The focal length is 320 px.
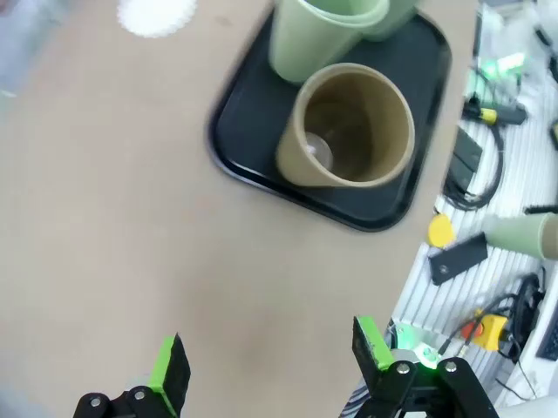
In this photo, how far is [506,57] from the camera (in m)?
0.535

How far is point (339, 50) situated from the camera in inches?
10.11

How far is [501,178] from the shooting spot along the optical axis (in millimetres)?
572

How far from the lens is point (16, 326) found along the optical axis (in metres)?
0.307

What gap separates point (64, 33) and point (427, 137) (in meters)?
0.502

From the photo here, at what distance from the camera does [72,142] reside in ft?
1.027

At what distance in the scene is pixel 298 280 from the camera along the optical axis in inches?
14.28

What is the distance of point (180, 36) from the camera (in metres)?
0.326

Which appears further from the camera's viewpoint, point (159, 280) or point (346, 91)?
point (159, 280)

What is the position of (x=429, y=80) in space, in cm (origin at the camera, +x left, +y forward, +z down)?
(-20.8, 37.2, -18.0)

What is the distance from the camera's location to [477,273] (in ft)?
1.875

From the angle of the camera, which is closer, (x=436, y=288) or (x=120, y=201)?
(x=120, y=201)

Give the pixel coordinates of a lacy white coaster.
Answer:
(157, 15)

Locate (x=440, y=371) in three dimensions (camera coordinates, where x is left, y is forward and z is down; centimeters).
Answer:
(-5.4, 8.5, 5.2)

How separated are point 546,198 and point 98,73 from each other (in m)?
0.971

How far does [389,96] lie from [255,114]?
0.166m

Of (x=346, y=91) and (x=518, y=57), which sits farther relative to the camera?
(x=518, y=57)

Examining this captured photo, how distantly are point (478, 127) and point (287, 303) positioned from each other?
531mm
